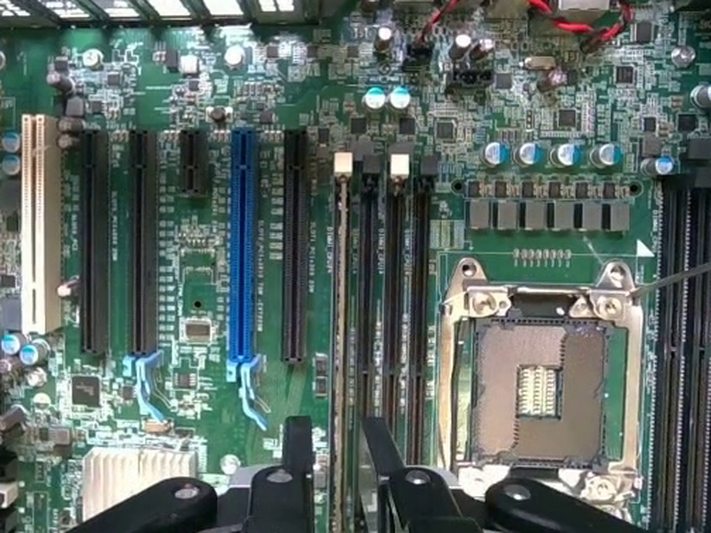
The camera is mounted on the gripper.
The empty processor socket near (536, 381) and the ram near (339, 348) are 78 mm apart.
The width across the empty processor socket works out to 47 mm.
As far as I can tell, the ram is 221 mm from the camera.
